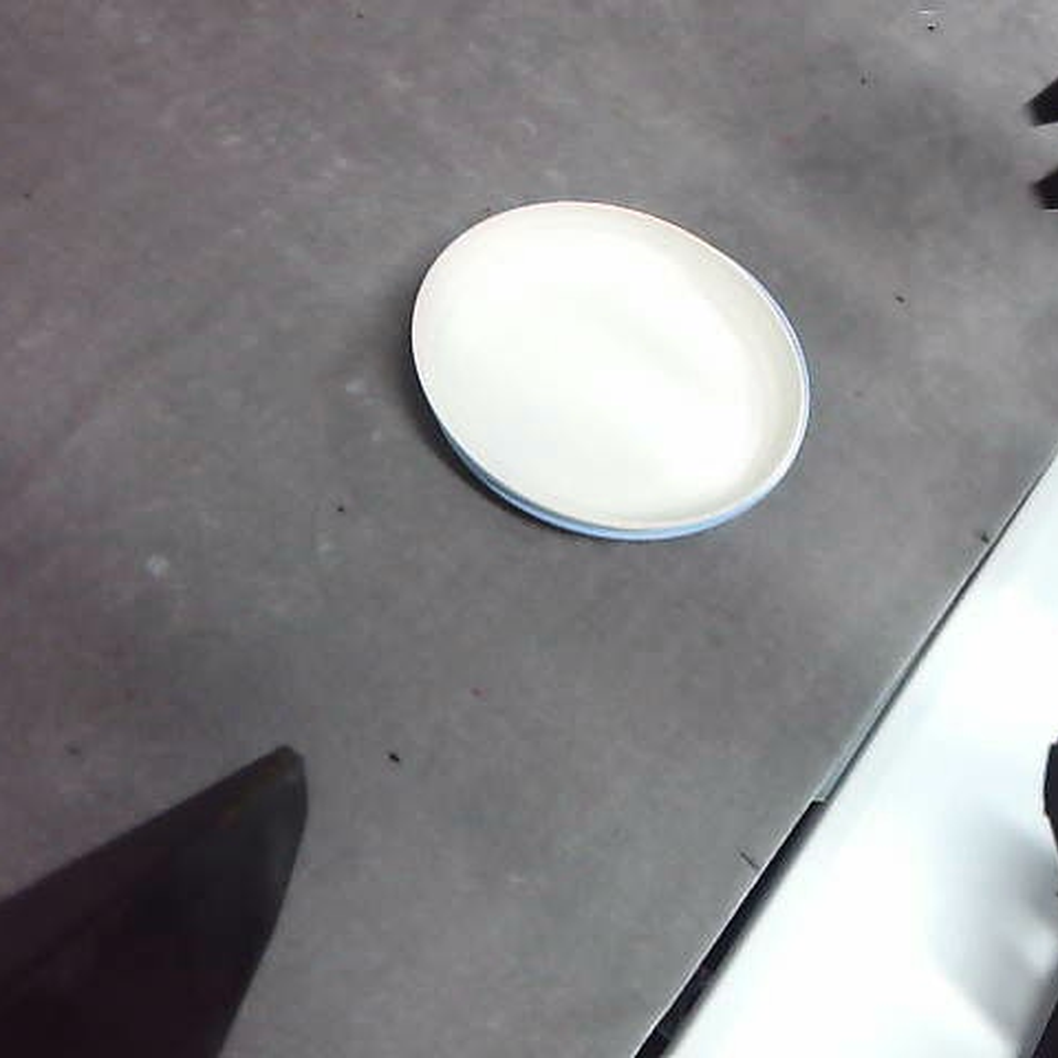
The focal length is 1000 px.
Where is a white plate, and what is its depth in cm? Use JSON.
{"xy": [609, 364], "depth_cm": 53.9}
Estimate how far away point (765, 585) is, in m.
0.507
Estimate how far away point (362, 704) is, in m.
0.437
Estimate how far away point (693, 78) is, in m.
0.669
